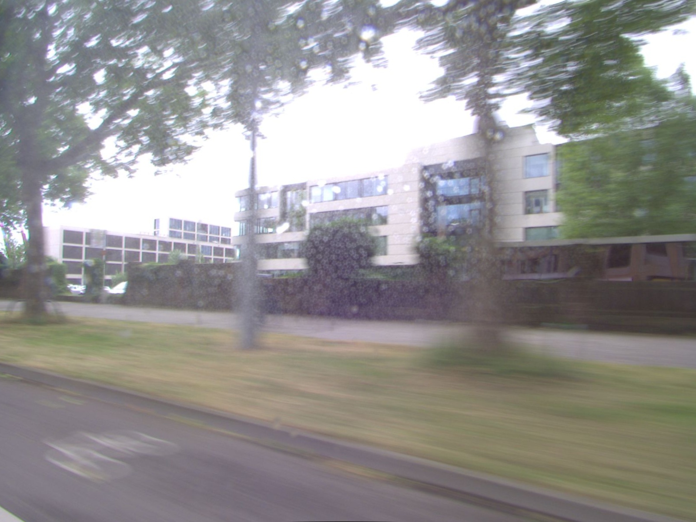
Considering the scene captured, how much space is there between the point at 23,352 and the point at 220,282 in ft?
44.6

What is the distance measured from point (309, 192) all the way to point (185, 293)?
40563 mm

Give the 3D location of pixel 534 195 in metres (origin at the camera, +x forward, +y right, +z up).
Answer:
(47.43, 20.43, 6.95)

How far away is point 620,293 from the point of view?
12695 mm

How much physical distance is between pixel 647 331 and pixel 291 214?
5429 centimetres

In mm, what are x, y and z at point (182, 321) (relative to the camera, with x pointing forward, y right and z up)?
(15488, -6088, -2137)

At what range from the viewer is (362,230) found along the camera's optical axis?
1788cm

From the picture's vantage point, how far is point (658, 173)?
809 inches

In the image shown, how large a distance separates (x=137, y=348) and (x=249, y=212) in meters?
3.61

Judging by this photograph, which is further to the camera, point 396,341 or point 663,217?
point 663,217

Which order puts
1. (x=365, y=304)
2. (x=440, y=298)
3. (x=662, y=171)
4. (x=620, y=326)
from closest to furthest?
(x=620, y=326) < (x=440, y=298) < (x=365, y=304) < (x=662, y=171)

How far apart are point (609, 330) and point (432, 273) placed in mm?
5692

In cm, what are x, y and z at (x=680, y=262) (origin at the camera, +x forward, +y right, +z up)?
(1297, 993, -4)

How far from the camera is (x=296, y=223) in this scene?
62.8m

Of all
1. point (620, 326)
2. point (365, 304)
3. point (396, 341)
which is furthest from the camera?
point (365, 304)

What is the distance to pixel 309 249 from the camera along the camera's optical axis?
728 inches

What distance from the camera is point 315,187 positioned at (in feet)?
202

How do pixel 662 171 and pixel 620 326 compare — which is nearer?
pixel 620 326

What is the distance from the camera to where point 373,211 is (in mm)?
56505

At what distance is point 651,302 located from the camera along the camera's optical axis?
1230 centimetres

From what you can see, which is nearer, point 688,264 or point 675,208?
point 688,264

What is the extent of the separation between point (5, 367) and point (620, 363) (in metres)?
10.6

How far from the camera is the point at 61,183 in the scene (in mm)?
21192
